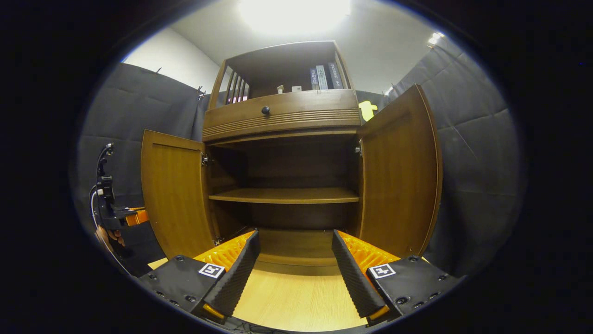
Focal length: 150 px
(1) The cabinet at pixel [282, 116] is how far from the camera? A rough figure will do.
Solution: Close to 41 cm.
(2) I need to know which is nearer the camera, point [208, 116] or point [190, 229].
Solution: It's point [190, 229].
(3) Give the range difference of point [315, 62] relative to point [392, 249]. A rough figure will do.
Solution: It's 38 cm deeper.
(4) Distance from point [328, 240] to the cabinet at pixel [282, 116]? A rough figure will do.
Solution: The distance is about 63 cm.
(5) camera to point [252, 133] distance pls
A rough figure will do.
Solution: Close to 42 cm.
(6) Checking: how far is point [172, 208] from my camera right now? A rough figure will do.
Solution: Looks like 32 cm.
(7) Between point [315, 62] and point [252, 133], what's the distance? A rough figure will do.
Solution: Roughly 57 cm in a straight line.
(8) How far away from the viewer does point [328, 240] sit? A rough figure will do.
Solution: It's 63 cm away.
